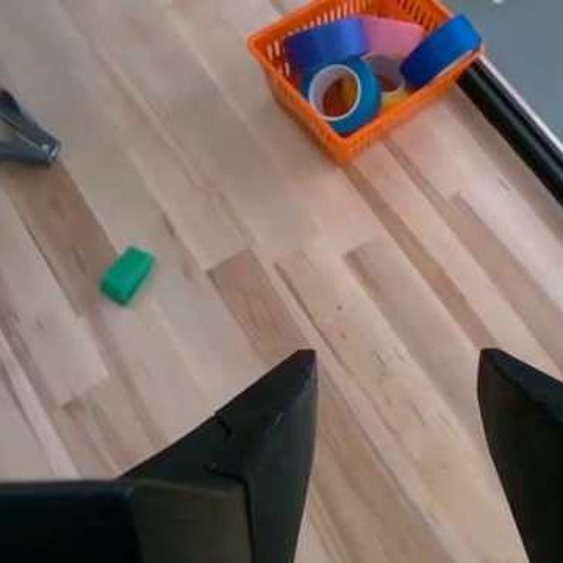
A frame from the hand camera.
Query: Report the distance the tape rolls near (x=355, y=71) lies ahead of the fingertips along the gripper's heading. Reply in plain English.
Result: Approx. 0.309 m.
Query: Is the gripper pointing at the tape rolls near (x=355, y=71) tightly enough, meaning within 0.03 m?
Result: no
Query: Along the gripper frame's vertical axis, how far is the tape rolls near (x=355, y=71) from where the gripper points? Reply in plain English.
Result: It's 0.070 m up in the gripper's frame.
